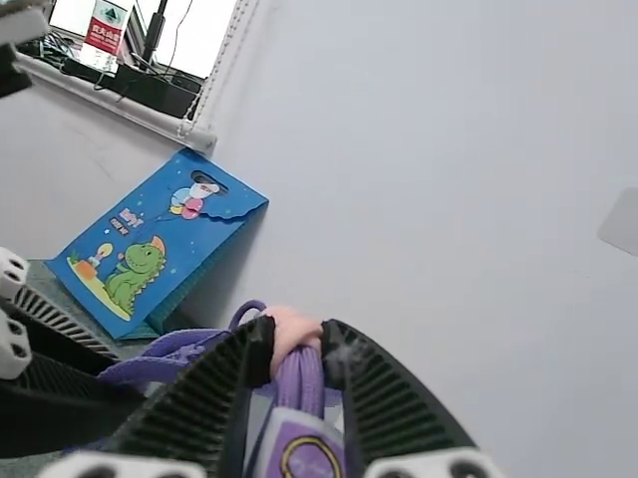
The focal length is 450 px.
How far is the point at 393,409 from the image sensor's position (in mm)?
91

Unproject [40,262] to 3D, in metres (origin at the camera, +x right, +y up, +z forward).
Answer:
(-0.419, -0.033, 0.655)

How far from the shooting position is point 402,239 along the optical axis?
53.6 centimetres

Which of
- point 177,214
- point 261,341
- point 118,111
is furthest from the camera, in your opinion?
point 118,111

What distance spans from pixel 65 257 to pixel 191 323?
0.631 ft

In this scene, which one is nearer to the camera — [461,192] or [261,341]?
[261,341]

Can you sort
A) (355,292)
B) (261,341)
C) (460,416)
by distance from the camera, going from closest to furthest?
1. (261,341)
2. (460,416)
3. (355,292)

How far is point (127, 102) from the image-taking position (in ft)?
2.361

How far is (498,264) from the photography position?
1.594 feet

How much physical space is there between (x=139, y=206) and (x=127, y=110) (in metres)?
0.185

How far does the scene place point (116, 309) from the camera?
1.851 ft

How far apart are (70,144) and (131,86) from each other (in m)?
0.177

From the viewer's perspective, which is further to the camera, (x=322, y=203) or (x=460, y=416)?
(x=322, y=203)

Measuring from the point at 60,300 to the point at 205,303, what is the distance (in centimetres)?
18.6

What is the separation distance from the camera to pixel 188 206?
2.062 ft

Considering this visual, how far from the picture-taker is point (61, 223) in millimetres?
810

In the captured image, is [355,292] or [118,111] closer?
[355,292]

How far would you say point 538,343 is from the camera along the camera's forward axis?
46.4 centimetres

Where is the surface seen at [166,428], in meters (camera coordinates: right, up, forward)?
(-0.029, -0.034, 0.082)

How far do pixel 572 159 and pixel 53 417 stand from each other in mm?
484

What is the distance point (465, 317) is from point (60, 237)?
2.329 ft

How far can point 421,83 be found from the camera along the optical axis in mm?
536

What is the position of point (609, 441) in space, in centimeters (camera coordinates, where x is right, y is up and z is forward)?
(26.9, -19.4, 42.9)
